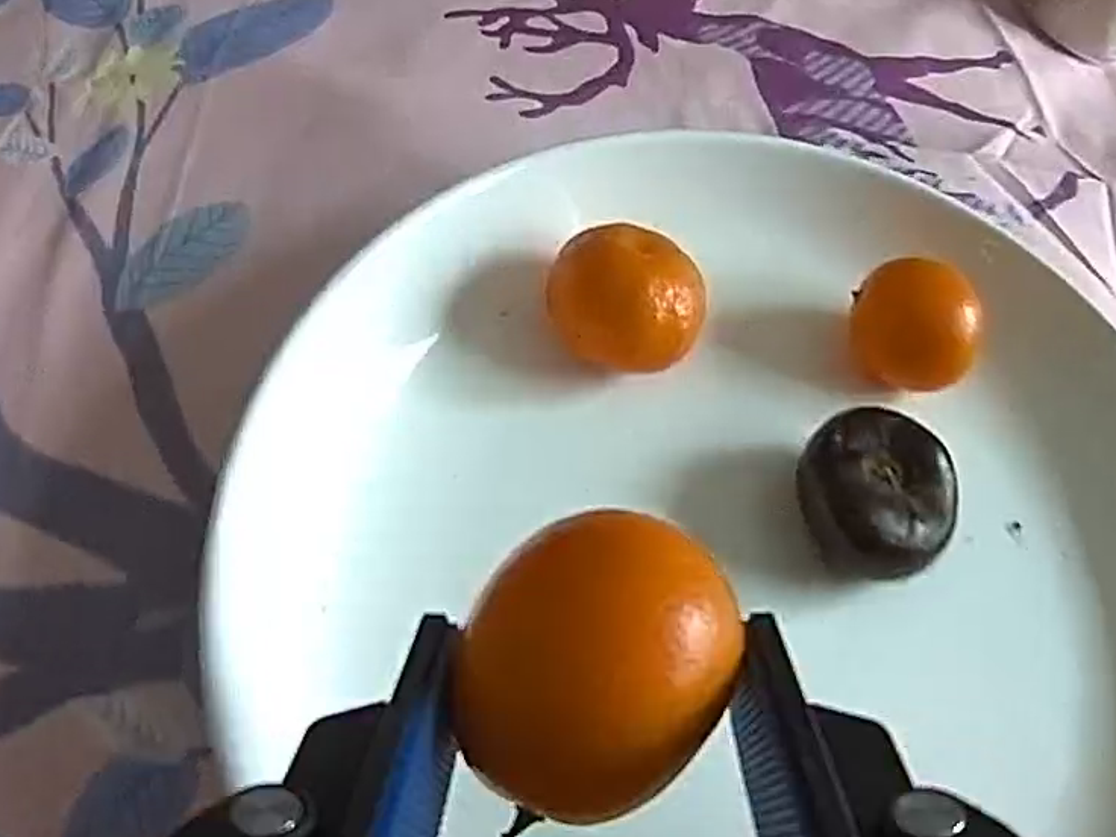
Q: Suppose a straight sweep across the picture passes the smooth orange fruit at (622, 296) and then the dark wrinkled fruit at (875, 473). Does it end on the left or right side?
(A) right
(B) left
A: (A)
Q: After rotating the image 360 degrees, does the smooth orange fruit at (622, 296) appear to the left of the dark wrinkled fruit at (875, 473)?
(A) no
(B) yes
A: (B)
